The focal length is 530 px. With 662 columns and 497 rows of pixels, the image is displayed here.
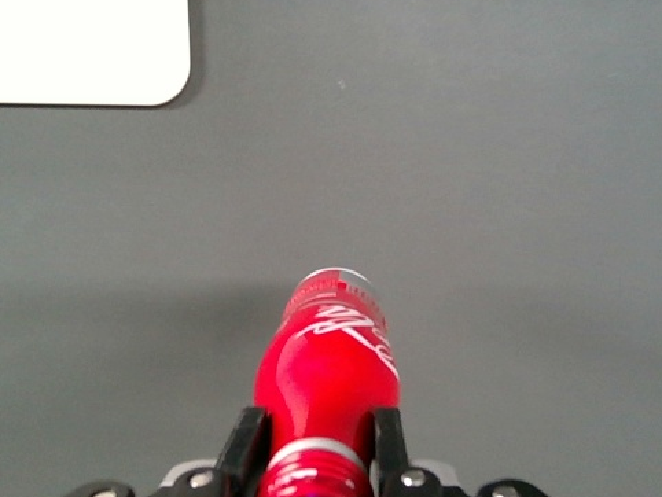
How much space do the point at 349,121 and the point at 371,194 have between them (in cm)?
6.3

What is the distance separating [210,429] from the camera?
1.598ft

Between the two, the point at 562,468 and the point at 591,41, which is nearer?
the point at 591,41

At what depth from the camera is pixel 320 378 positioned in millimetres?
155

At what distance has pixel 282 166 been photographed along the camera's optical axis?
44.4cm

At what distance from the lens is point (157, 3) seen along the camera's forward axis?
41.8cm

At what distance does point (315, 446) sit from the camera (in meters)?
0.128

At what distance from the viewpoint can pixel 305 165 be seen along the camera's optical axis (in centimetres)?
44.4

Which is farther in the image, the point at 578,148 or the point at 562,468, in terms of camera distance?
the point at 562,468

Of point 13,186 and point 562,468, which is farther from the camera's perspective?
point 562,468

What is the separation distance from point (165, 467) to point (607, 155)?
485 millimetres

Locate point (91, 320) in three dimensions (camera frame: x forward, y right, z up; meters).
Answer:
(0.467, -0.210, -0.063)

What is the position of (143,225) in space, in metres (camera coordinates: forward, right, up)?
(0.452, -0.158, 0.019)

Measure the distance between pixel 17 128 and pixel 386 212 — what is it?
12.23 inches

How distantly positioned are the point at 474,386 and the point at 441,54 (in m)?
0.293

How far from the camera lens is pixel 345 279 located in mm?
257

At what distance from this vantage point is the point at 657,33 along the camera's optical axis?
0.426m

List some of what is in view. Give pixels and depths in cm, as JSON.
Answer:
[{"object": "tray", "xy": [40, 10], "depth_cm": 41.8}, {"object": "bottle", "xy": [324, 367], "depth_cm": 15.9}]
